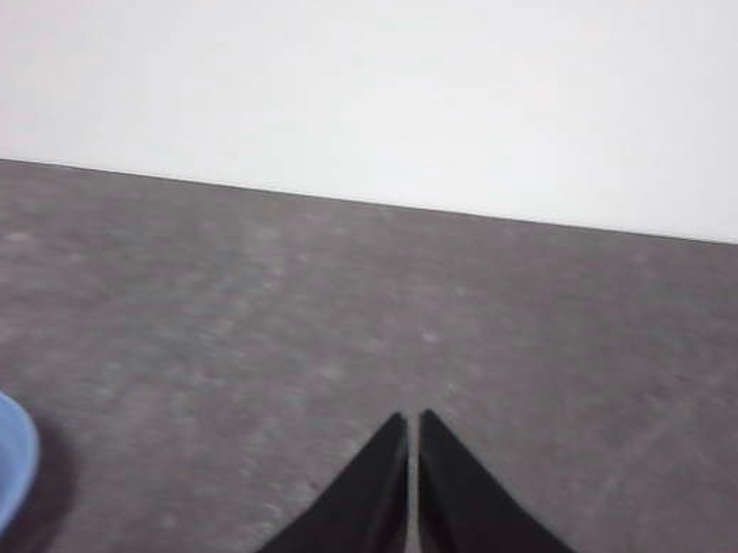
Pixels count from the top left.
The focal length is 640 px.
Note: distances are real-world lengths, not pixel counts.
<question>I want to know how far the point at (408, 370) is from the point at (649, 439). Roughly is fine.</question>
<answer>17cm</answer>
<question>I want to know how far the point at (216, 57) is from the point at (622, 340). Roughly is fine.</question>
<answer>51cm</answer>
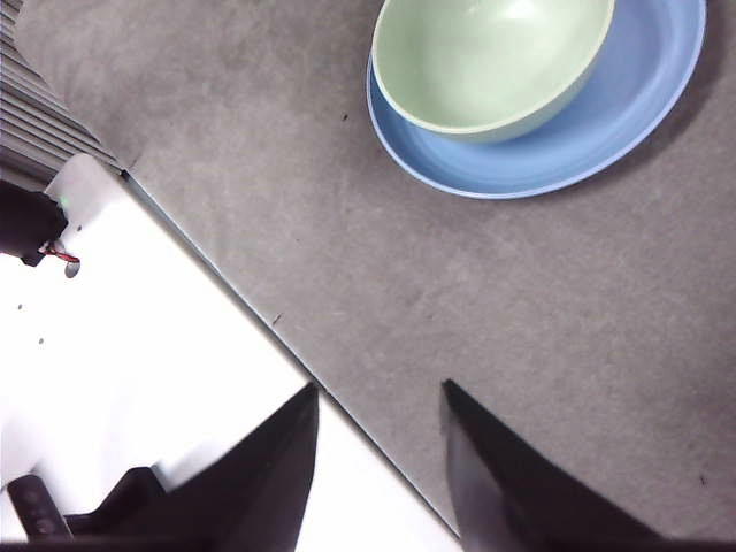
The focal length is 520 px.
<question>I want to know how far the point at (144, 273) is from the point at (132, 243). Roughly is fine.</question>
<answer>3cm</answer>
<question>I want to know how far the point at (64, 466) is from the point at (135, 189). Roughly is fine.</question>
<answer>24cm</answer>
